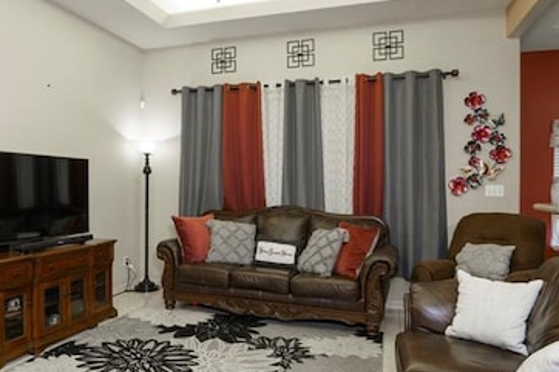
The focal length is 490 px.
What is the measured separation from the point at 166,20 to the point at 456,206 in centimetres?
336

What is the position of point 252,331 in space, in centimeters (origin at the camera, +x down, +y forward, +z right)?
(120, 407, -24)

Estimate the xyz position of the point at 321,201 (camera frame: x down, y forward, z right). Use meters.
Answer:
(0.15, 5.08, 0.40)

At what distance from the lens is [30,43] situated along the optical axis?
3791mm

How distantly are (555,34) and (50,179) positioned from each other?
17.6 ft

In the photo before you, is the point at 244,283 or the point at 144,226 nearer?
the point at 244,283

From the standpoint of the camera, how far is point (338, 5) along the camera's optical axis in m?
4.46

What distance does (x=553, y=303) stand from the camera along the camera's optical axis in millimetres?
2468

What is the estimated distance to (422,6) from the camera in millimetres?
4625

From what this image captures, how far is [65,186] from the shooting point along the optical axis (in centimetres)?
386

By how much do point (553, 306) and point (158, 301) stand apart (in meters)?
3.47

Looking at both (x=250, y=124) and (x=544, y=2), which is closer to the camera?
(x=544, y=2)

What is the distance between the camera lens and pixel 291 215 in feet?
16.1

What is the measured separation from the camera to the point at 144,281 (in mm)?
5256

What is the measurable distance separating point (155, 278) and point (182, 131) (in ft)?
5.73

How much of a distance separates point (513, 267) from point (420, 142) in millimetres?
1419

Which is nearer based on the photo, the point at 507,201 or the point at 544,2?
the point at 544,2

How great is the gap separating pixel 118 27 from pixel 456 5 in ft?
10.5

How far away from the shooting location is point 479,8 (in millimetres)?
4769

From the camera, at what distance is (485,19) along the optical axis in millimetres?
4889

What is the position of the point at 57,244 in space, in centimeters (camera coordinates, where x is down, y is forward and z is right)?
(48, 370, -179)
